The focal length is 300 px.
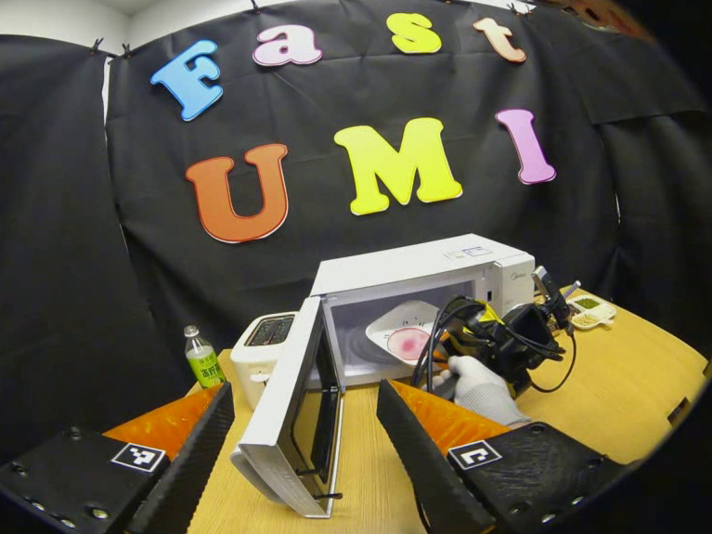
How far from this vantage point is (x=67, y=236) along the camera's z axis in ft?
1.593

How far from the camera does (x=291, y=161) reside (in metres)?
0.767

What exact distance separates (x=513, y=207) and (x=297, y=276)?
71.1cm

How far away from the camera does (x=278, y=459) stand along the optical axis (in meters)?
0.165

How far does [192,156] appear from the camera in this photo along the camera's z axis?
706 mm

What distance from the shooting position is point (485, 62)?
71.3cm

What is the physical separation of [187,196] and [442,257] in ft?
2.269

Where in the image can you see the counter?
(611,399)

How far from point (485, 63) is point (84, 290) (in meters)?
1.470

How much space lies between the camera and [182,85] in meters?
0.650

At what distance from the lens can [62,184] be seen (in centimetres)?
46.1

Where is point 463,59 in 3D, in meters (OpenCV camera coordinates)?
(0.407, -0.778, 0.724)

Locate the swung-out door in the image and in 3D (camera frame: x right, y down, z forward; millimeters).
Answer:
[286, 419], at (-49, 134, 197)

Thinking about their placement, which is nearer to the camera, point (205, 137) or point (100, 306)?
point (100, 306)

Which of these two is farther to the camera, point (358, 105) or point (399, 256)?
point (358, 105)

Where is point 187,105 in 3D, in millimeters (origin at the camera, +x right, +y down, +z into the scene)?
(-499, -567, 672)

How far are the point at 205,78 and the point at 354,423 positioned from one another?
3.643ft

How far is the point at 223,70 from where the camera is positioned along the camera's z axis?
2.198 feet

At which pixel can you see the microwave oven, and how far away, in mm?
(426,288), 481 mm

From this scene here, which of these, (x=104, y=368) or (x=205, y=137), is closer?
(x=104, y=368)
